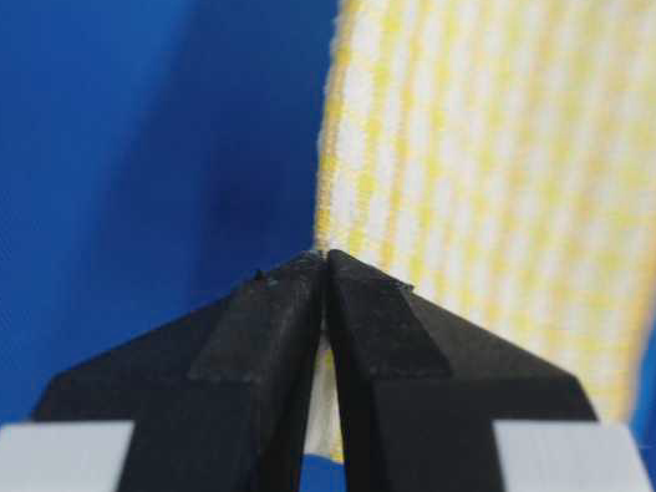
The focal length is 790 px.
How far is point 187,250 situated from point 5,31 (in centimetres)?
7.9

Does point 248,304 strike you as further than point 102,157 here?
No

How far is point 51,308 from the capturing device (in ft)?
0.725

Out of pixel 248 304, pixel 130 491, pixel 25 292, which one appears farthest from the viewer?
pixel 25 292

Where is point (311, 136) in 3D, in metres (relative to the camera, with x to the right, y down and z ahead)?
(-0.005, -0.032, 0.231)

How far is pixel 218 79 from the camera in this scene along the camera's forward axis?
0.741 ft

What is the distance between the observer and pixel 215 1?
227 mm

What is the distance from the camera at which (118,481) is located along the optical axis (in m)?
0.065

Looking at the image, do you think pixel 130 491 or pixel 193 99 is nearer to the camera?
pixel 130 491

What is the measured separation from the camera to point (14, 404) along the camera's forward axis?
0.714ft

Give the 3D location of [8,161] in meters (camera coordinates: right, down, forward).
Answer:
(-0.089, -0.024, 0.219)

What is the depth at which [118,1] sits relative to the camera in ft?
0.733

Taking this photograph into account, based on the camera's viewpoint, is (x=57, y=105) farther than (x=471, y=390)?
Yes

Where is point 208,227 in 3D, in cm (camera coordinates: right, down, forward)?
(-3.4, -0.5, 22.6)

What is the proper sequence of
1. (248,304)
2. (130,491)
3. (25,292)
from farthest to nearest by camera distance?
(25,292) → (248,304) → (130,491)

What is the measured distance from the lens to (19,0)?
219mm

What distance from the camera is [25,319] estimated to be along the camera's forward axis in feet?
0.720

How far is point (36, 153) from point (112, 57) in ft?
0.113

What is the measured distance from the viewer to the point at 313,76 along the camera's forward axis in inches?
9.07

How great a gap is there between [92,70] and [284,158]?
60mm

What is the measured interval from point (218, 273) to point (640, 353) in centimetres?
12.9

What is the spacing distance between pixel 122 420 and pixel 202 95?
0.540 feet
